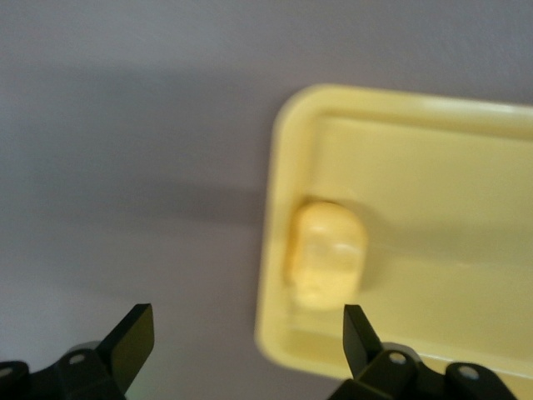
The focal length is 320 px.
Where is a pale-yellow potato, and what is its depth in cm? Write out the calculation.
Position in the image: (327, 254)
Opposite edges: (288, 252), (363, 262)
Size in the image = √((363 − 288)² + (262 − 252)²) = 76 px
True size ≈ 6.5 cm
Distance from the camera = focal length × true size / size in the image = 320 × 6.5 / 76 = 27.4 cm
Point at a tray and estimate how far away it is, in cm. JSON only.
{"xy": [433, 167], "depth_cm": 24.8}
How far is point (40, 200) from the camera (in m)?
0.341
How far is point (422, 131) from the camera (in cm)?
23.9
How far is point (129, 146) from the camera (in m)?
0.293
